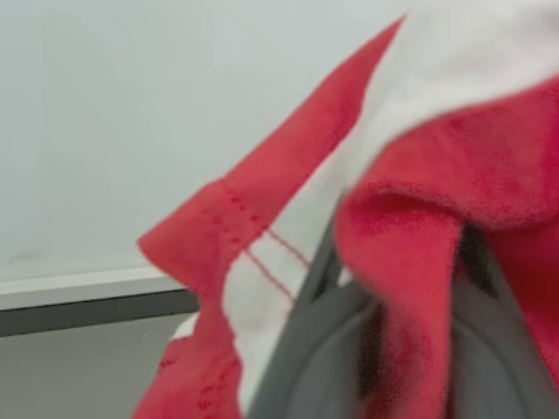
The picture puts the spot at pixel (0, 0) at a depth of 488 millimeters.
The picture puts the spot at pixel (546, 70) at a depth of 79 millimeters.
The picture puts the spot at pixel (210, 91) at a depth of 567 millimeters.
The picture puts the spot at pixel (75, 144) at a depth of 579 millimeters.
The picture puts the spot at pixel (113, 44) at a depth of 526 millimeters.
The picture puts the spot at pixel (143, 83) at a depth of 553 millimeters.
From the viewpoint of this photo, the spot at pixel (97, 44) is 524 millimeters away.
